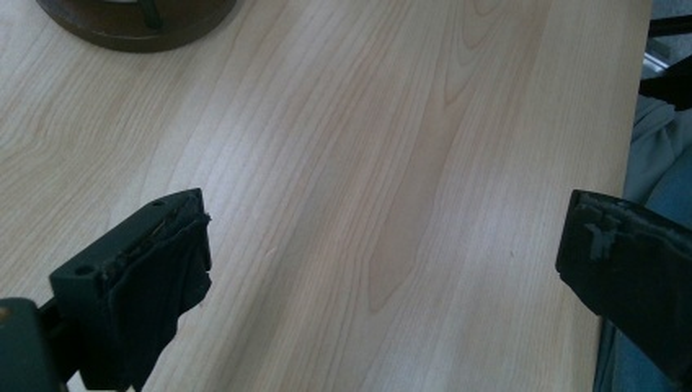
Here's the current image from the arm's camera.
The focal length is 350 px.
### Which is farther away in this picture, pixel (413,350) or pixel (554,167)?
pixel (554,167)

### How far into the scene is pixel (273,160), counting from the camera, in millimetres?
181

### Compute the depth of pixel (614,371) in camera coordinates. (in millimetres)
182

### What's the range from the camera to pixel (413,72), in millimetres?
213

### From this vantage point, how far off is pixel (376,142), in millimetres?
195

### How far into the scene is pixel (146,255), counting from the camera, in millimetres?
67

